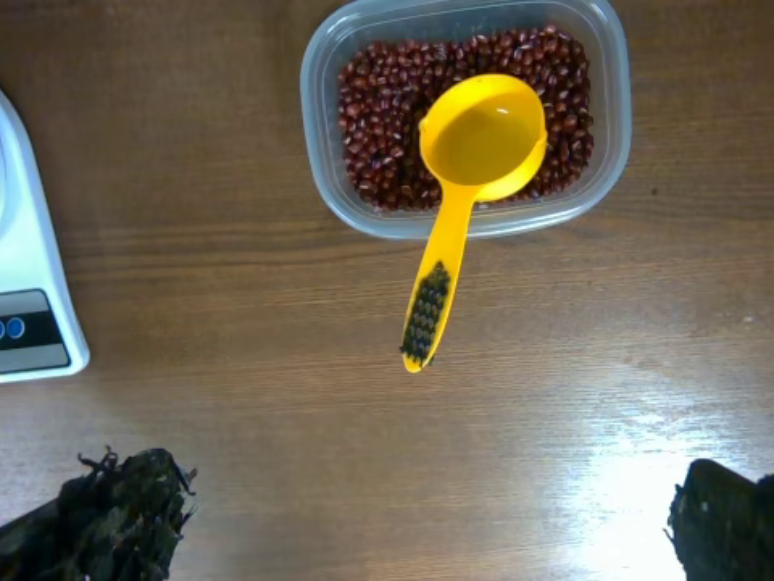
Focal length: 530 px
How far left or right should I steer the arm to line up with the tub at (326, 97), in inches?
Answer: Close to 2.2 inches to the left.
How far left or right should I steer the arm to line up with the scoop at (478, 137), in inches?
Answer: Close to 0.9 inches to the right.
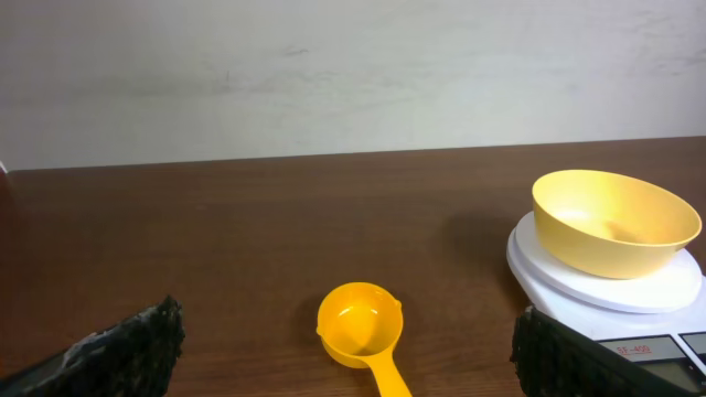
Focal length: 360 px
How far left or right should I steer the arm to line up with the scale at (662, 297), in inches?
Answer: Close to 9.5 inches to the right.
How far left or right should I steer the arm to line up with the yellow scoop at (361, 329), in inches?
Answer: Close to 0.3 inches to the right.
